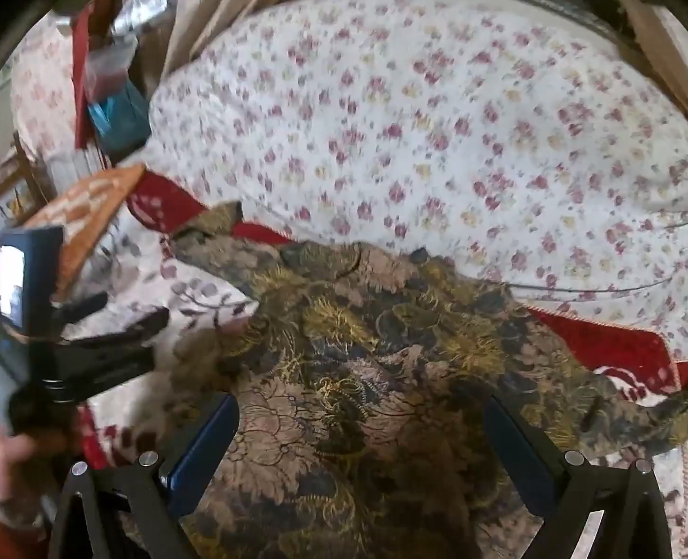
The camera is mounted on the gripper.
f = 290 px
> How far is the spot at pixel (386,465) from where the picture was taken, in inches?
8 in
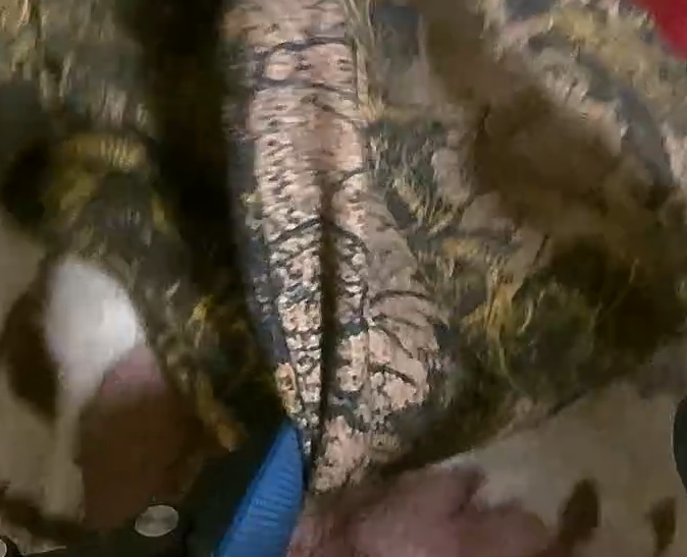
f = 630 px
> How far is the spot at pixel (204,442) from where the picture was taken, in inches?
6 in
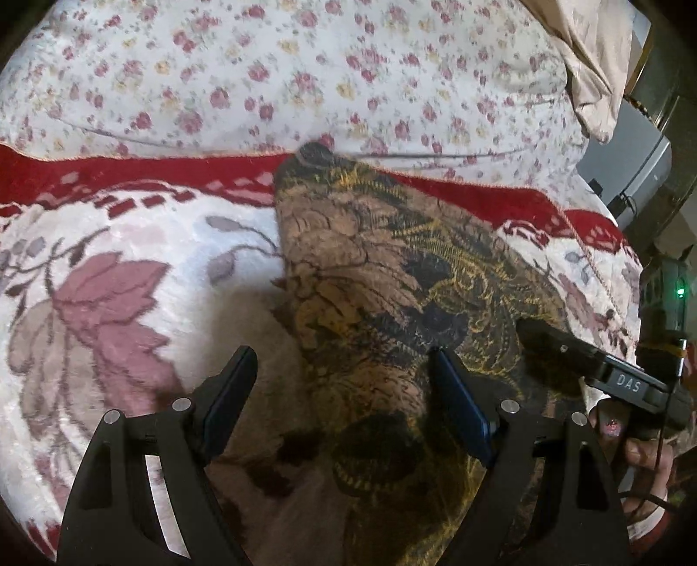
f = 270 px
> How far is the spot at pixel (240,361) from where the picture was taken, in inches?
4 in
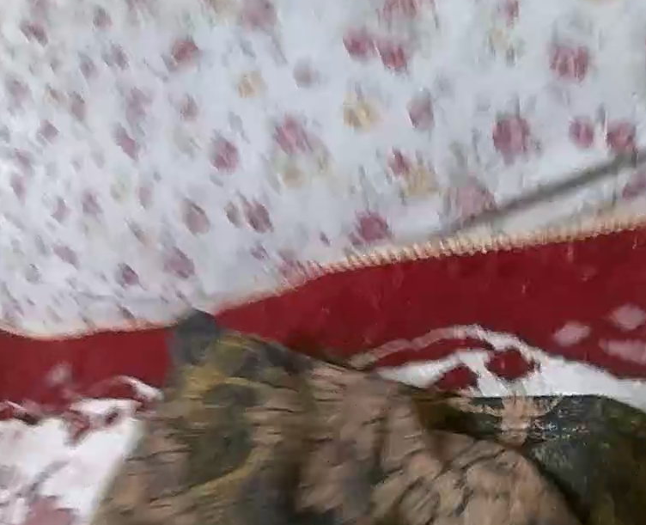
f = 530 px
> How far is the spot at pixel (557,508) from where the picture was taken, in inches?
5 in
